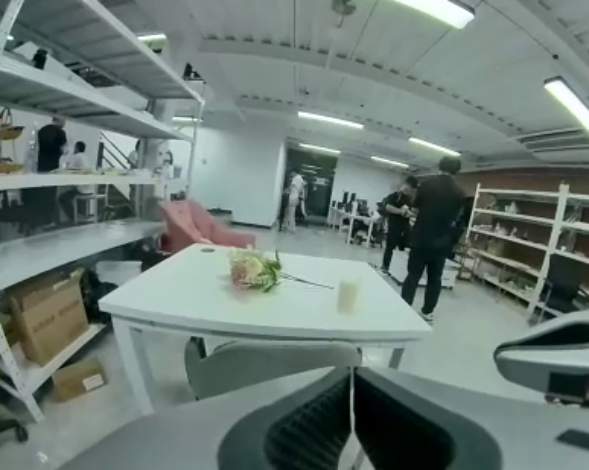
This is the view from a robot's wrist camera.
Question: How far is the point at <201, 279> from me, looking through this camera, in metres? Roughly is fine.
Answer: Maybe 0.67 metres.

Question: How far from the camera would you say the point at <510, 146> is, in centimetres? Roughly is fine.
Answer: The depth is 312 centimetres.

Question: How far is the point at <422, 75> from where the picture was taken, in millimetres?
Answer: 2397 millimetres or so.

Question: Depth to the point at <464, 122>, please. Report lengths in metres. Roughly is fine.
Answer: It's about 3.10 metres away.

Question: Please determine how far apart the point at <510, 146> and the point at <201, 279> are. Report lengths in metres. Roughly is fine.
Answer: Roughly 5.39 metres.

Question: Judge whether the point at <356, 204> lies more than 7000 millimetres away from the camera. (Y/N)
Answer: N

